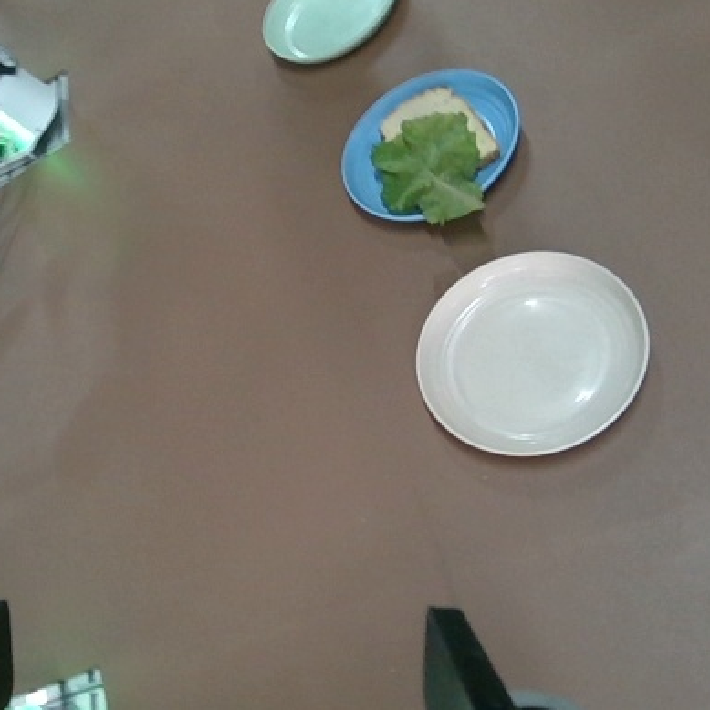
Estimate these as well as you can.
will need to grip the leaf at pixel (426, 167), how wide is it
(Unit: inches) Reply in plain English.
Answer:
A grasp on the leaf at pixel (426, 167) requires a jaw opening of about 4.0 in.
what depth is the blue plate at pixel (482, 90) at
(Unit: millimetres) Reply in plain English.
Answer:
From where the picture was taken, the blue plate at pixel (482, 90) is about 775 mm away.
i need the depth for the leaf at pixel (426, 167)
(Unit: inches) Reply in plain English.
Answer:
From the viewpoint of this photo, the leaf at pixel (426, 167) is 29.4 in away.
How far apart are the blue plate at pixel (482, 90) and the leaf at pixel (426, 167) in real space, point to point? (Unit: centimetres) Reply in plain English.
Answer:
The actual distance between the blue plate at pixel (482, 90) and the leaf at pixel (426, 167) is close to 11.9 cm.
